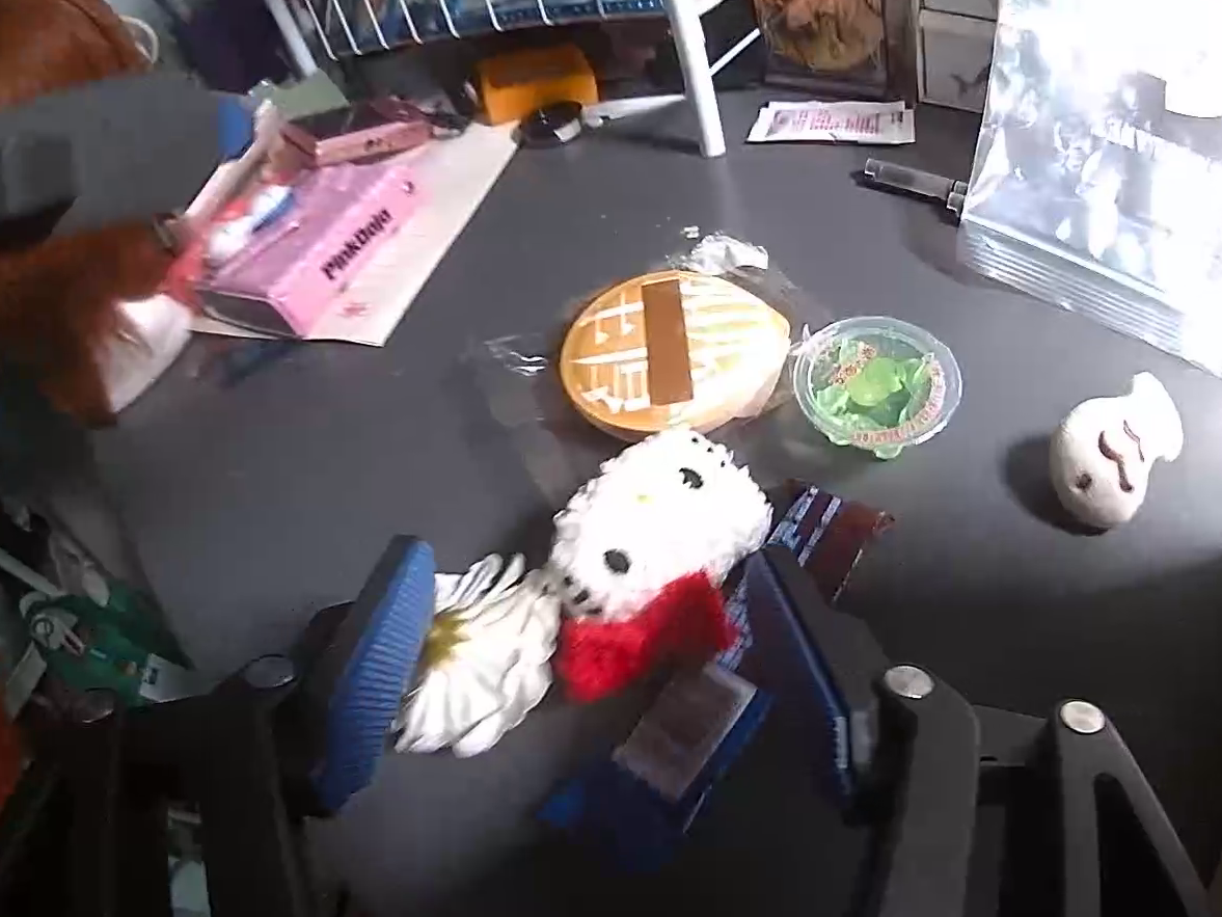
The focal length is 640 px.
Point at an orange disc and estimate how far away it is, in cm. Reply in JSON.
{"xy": [673, 362], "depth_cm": 19.4}
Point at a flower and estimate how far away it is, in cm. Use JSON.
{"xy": [481, 664], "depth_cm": 13.9}
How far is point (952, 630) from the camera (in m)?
0.132
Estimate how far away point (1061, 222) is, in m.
0.176
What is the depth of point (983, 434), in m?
0.164
